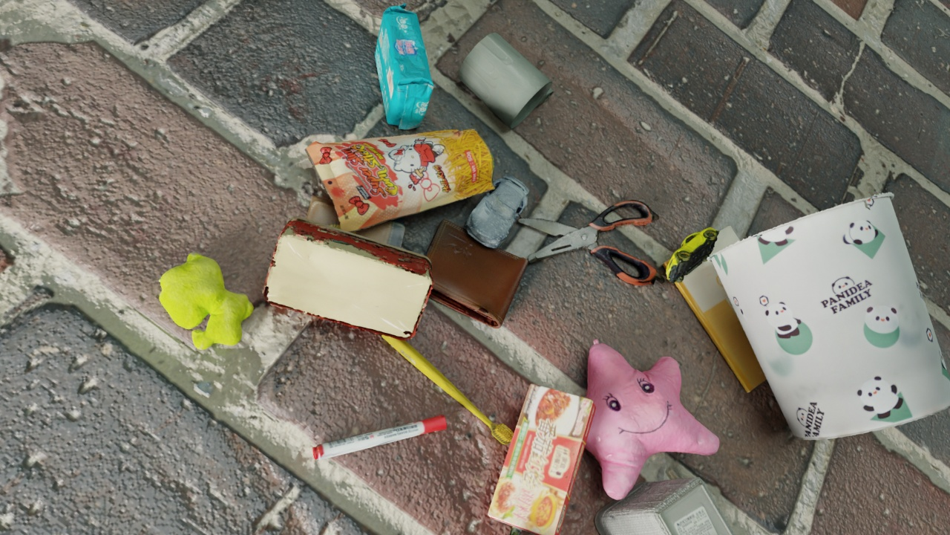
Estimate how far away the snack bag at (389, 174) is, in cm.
81.9
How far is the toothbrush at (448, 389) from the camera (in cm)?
77.1
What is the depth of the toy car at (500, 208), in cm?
86.0
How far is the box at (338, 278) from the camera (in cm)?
72.9
